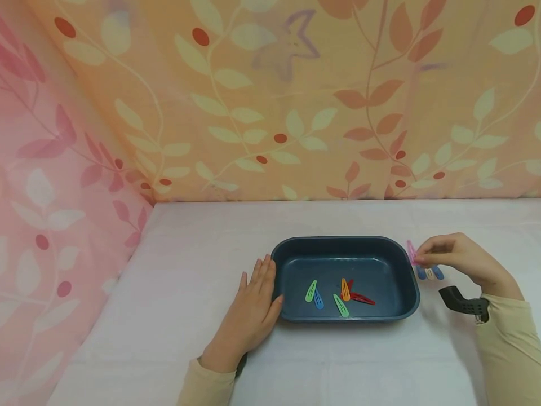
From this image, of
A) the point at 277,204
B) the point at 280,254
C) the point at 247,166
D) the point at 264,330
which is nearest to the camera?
the point at 264,330

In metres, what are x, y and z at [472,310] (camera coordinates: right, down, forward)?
(0.282, 0.167, 0.337)

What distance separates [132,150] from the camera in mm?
556

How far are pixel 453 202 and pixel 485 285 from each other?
328 millimetres

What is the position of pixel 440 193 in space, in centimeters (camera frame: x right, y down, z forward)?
(41.3, -2.7, 59.5)

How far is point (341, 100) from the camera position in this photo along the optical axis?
1.443 ft

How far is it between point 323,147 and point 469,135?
11.06 inches

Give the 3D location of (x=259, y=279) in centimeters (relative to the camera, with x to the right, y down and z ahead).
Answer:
(-1.7, 14.0, 44.2)

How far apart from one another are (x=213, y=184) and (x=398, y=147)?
0.414 meters

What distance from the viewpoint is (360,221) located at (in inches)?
22.80

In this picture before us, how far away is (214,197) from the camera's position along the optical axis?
671mm

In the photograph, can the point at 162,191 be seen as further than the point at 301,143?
Yes

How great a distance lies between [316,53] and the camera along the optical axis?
380 mm

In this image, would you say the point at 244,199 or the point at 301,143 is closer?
the point at 301,143

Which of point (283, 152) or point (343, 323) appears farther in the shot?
point (283, 152)

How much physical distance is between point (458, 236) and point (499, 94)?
0.273 m

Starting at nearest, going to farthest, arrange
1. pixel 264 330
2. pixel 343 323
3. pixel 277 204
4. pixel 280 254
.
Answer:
pixel 264 330, pixel 343 323, pixel 280 254, pixel 277 204

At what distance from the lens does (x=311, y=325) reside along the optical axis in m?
0.436

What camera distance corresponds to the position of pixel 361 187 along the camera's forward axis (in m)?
0.605

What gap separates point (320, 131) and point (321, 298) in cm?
34.1

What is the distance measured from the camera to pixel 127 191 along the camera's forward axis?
0.589 meters

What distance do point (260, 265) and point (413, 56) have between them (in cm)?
43.5

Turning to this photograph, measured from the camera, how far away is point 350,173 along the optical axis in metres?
0.573
